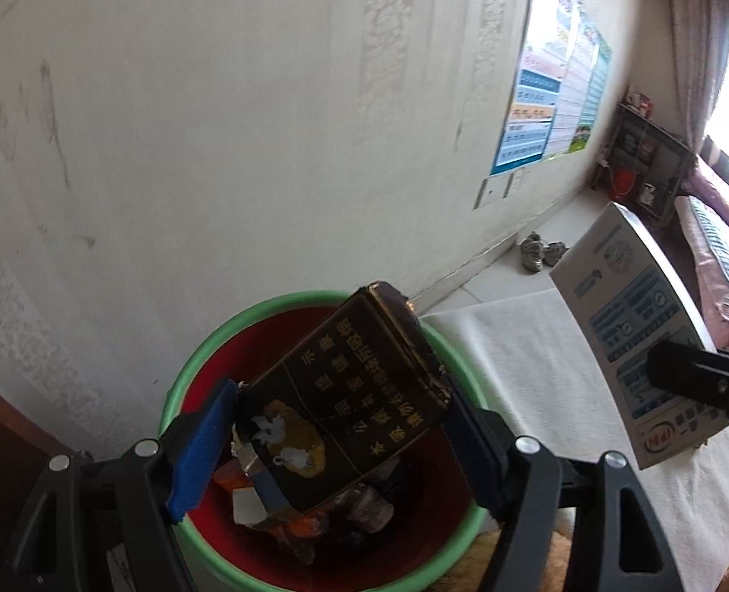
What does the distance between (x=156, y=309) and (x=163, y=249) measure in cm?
8.6

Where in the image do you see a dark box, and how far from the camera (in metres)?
(346,404), 0.099 metres

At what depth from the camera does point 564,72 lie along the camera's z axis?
697mm

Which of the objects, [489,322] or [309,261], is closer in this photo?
[489,322]

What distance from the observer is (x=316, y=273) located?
0.527 meters

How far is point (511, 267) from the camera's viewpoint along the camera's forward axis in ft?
3.755

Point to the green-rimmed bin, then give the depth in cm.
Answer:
(190,366), 22.5 cm

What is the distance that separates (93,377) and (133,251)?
0.204 m

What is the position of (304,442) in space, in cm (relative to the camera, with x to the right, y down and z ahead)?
(-1.8, 4.7, 9.7)

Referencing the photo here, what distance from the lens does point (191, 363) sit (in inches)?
8.91

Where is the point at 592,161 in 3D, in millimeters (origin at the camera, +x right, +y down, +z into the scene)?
(1535, -879, 1691)

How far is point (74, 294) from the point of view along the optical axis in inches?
10.11

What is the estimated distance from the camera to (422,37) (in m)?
0.352

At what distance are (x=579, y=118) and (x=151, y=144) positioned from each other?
146.8 cm

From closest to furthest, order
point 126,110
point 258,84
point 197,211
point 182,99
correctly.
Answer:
point 126,110 < point 182,99 < point 258,84 < point 197,211

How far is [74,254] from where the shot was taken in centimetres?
23.6

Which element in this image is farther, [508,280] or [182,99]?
[508,280]

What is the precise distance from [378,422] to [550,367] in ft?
0.902

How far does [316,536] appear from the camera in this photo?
0.245 meters
